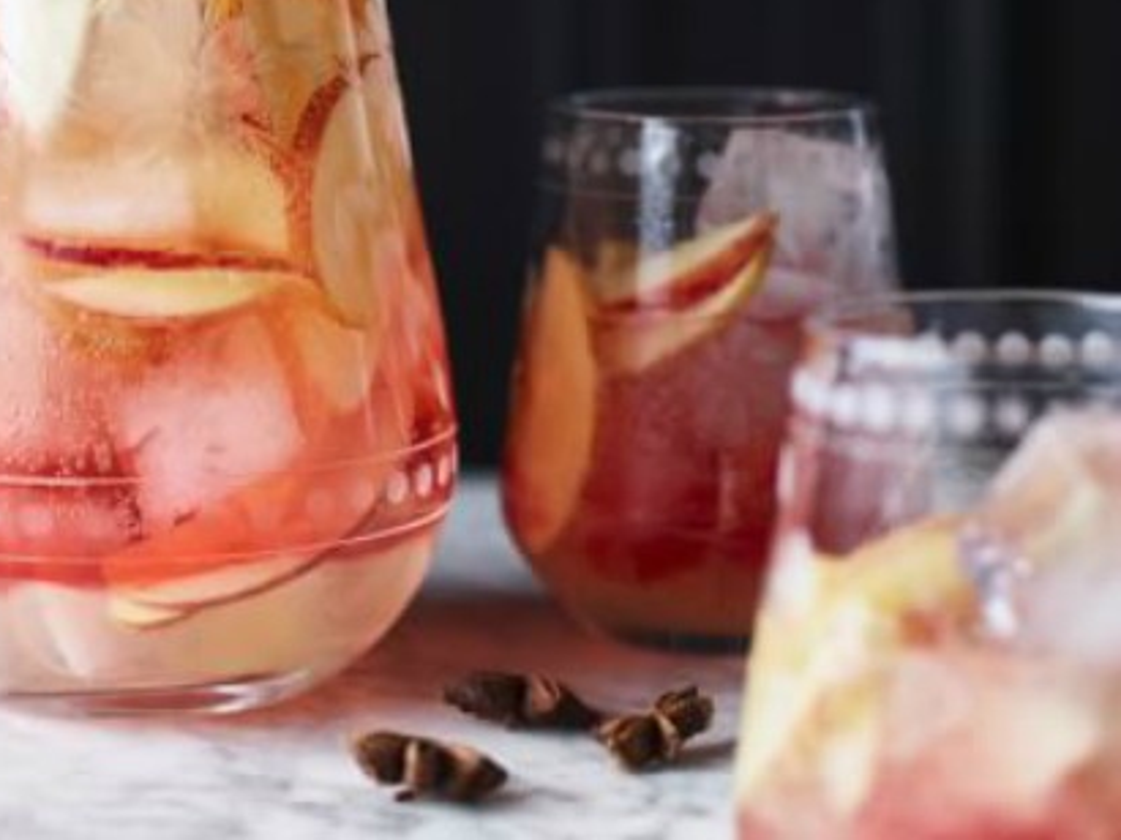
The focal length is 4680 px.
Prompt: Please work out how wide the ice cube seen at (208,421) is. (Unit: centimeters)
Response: Somewhere near 4.0 centimeters.

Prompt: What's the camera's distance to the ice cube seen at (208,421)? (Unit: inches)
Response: It's about 34.4 inches away.

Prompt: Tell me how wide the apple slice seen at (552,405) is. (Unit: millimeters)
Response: I'd put it at 17 millimeters.

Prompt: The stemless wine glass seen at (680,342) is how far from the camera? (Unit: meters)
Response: 0.962 meters.

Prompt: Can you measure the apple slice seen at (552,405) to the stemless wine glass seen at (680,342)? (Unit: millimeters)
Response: Roughly 34 millimeters in a straight line.

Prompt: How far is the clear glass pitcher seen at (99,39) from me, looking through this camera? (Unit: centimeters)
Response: 87.8 centimeters, roughly.

